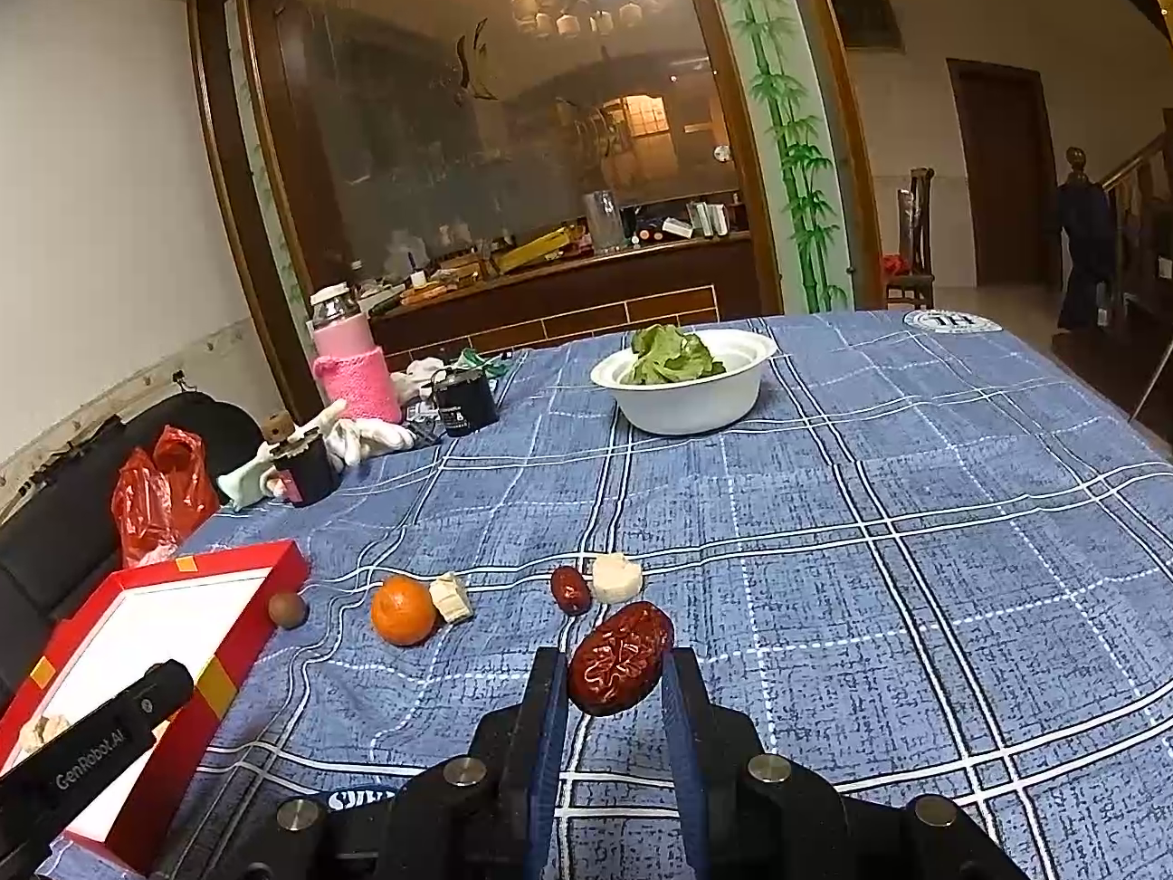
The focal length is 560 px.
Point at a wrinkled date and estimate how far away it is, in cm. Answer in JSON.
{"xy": [619, 659], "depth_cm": 11.9}
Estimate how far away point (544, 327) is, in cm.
124.1
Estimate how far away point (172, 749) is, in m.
0.200
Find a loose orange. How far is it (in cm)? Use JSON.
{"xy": [404, 611], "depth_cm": 26.3}
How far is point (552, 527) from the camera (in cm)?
33.9
